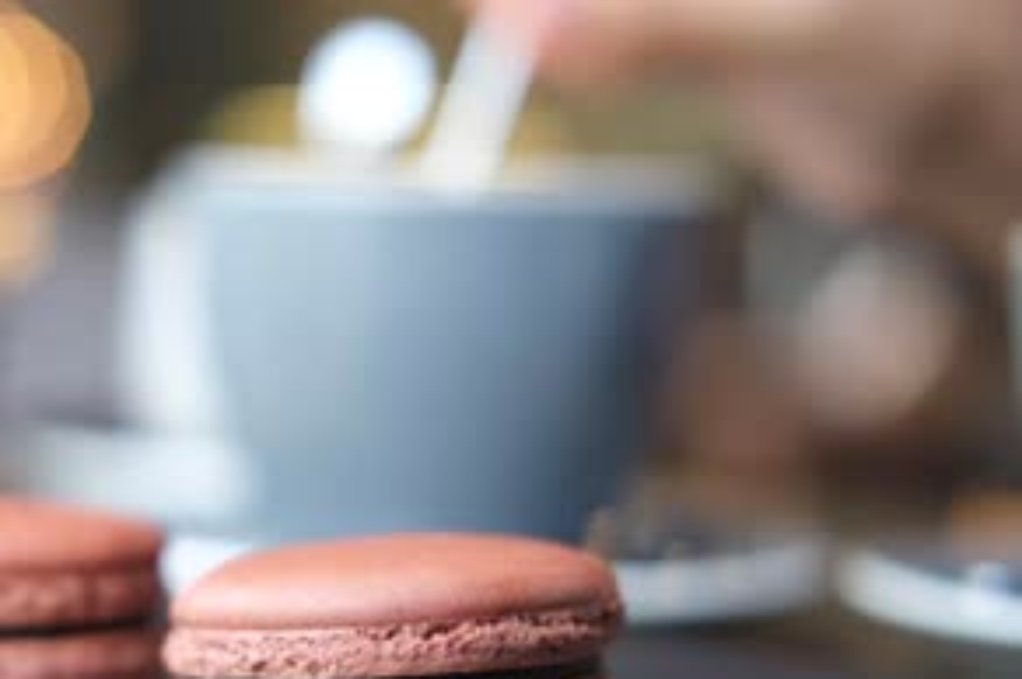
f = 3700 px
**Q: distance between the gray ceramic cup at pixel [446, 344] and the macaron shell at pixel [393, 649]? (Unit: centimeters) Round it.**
Approx. 21 cm

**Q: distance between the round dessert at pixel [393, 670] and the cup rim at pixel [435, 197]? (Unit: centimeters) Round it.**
Approx. 22 cm

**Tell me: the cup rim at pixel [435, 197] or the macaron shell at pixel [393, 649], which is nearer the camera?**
The macaron shell

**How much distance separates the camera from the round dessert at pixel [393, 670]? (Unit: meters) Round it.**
Approx. 0.39 m

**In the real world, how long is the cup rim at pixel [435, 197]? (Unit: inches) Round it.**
Approx. 4 in

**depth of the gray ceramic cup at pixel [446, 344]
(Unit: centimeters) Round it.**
Approx. 60 cm

